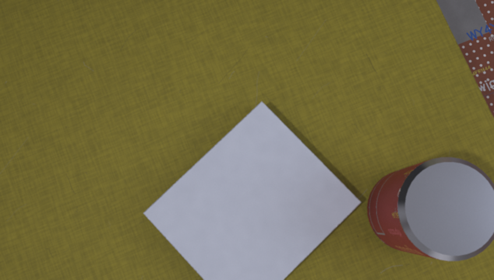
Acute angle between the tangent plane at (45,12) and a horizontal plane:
0°
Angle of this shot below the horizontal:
81°
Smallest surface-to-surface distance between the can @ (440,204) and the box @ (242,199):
1.0 cm
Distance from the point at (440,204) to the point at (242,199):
16.4 cm
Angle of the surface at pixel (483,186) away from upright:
90°
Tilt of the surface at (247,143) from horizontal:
0°
